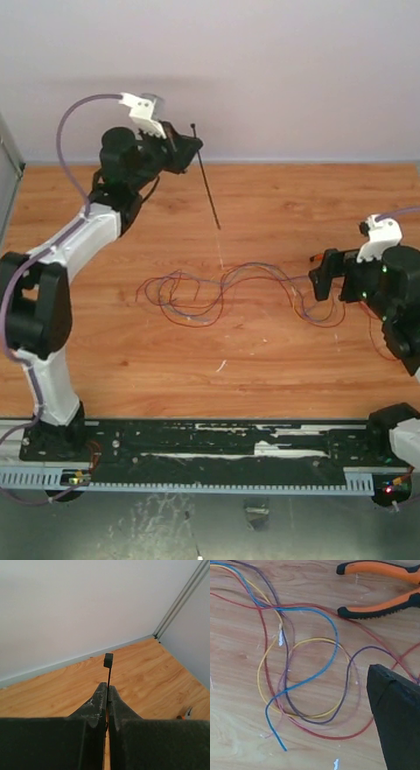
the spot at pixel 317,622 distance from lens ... 354 millimetres
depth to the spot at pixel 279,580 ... 365 millimetres
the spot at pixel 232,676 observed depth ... 348 millimetres
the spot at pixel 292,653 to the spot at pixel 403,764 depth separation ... 229 millimetres
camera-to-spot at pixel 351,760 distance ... 329 millimetres
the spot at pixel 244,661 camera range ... 350 millimetres
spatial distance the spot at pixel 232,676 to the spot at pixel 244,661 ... 21 millimetres
